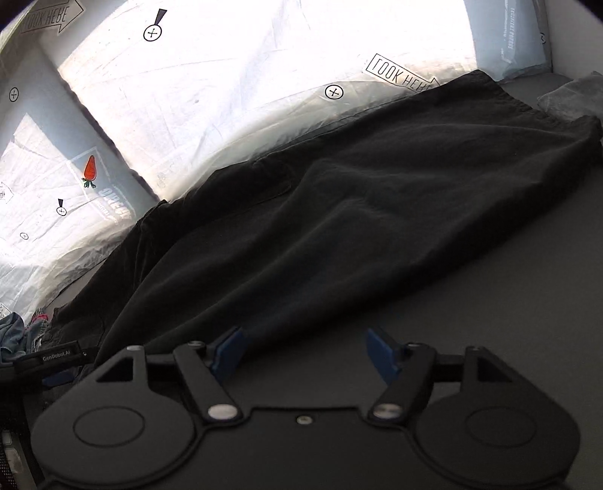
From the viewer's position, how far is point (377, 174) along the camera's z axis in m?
0.294

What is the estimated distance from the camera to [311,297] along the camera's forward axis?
20.8 cm

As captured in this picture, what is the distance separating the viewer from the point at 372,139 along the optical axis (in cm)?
33.8

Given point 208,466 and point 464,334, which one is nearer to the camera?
point 208,466

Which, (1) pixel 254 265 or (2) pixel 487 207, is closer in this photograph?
(2) pixel 487 207

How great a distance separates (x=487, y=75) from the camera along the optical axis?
296 mm

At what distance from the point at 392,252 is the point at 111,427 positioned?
0.693ft

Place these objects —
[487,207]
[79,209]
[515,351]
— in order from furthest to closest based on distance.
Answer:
[79,209] → [487,207] → [515,351]

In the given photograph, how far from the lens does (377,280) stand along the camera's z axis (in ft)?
0.655

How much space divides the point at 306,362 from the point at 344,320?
0.045 meters

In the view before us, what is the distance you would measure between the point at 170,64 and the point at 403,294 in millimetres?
424

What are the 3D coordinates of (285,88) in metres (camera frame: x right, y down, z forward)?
(-0.036, -0.277, 0.386)

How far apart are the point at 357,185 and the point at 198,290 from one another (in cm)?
19.5

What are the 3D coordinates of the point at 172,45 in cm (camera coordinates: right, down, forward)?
(-19.1, -30.5, 27.5)

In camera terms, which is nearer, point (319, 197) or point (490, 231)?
point (490, 231)

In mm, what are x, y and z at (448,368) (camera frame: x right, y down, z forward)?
(47, 36, 80)

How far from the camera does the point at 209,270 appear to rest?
0.885 ft

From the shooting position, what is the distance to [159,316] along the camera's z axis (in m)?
0.254

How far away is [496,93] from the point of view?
0.294 metres

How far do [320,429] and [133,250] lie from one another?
367mm

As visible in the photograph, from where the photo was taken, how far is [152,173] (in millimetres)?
425

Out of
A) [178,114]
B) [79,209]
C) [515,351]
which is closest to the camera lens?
[515,351]

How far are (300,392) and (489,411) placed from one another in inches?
6.71
